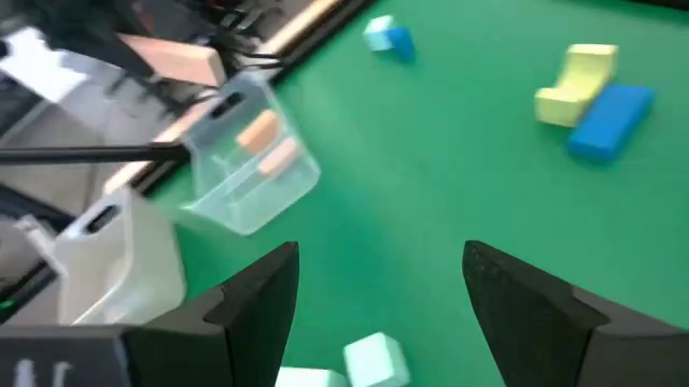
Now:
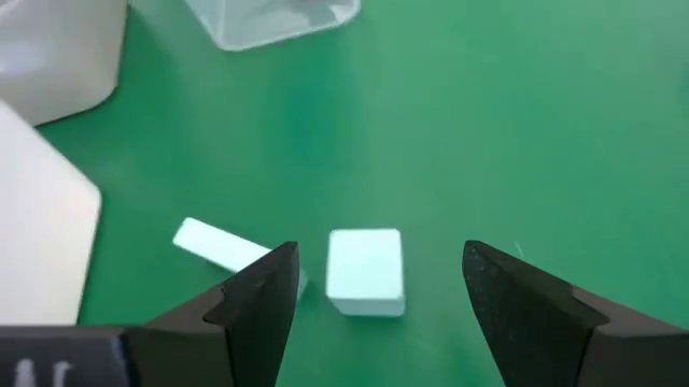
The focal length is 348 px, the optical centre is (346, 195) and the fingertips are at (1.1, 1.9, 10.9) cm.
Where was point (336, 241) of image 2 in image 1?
[347, 352]
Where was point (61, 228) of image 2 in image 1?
out of view
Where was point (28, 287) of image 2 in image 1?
out of view
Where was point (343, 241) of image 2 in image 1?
[351, 351]
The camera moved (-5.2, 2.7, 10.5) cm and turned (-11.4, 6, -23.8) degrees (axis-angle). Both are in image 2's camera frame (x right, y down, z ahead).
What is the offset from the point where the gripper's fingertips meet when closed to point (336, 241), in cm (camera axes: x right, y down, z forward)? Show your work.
Match in image 1: (347, 352)
Lens distortion: small
Without the rotation = (347, 352) rotated by (11.4, -6, 23.8) degrees = (266, 259)
Shift in x = 266 − 336 = -70 px
Pixels from centre = 266 − 346 = -80 px
Depth = (focal length × move right − pixels from centre × move ahead) ÷ shift = (348 × (-5.2) − (-80) × 10.5) ÷ (-70) = (-1809.6 − (-840)) ÷ (-70) = -969.6 ÷ (-70) = 13.9 cm
Right of the camera = (x − centre x) × depth ÷ focal length = (336 − 346) × 13.9 ÷ 348 = -0.4 cm
Down from the camera = (y − centre y) × depth ÷ focal length = (241 − 195) × 13.9 ÷ 348 = 1.8 cm
From the fingertips = (right, down, depth) − fingertips = (-0.4, 1.8, 13.9) − (1.1, 1.9, 10.9) = (-1.5, -0.1, 3.0) cm
If I closed now, would that point be between the fingertips? no
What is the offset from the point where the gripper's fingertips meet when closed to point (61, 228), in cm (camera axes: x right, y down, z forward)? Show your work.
Match in image 1: out of view, so can't triangulate
Depth ≈ 18.2 cm
Right of the camera ≈ -15.1 cm
Down from the camera ≈ 1.7 cm
From the fingertips = (right, down, depth) − fingertips = (-15.1, 1.7, 18.2) − (1.1, 1.9, 10.9) = (-16.2, -0.2, 7.3) cm
If I closed now, would that point be between the fingertips? no
